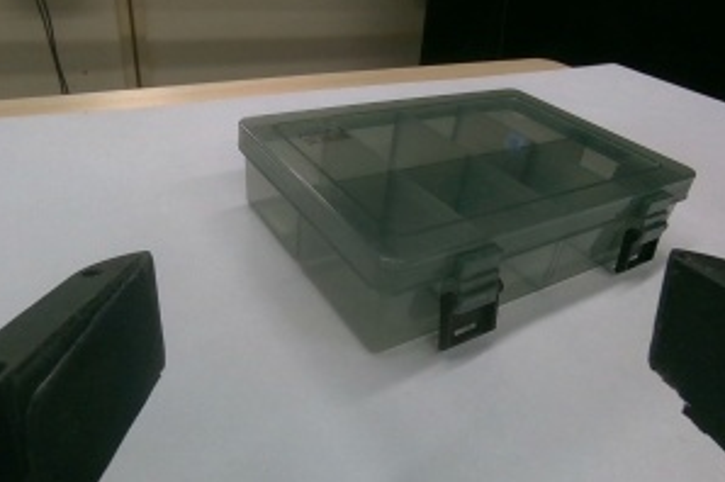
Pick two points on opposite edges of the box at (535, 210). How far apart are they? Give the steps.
Actual size ≈ 20.5 cm
Opposite edges: (279, 239), (685, 194)
Apparent size = sqrt((685 - 279)^2 + (239 - 194)^2) = 408 px
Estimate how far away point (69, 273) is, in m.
0.224
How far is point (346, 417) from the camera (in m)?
0.178
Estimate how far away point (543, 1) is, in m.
1.240
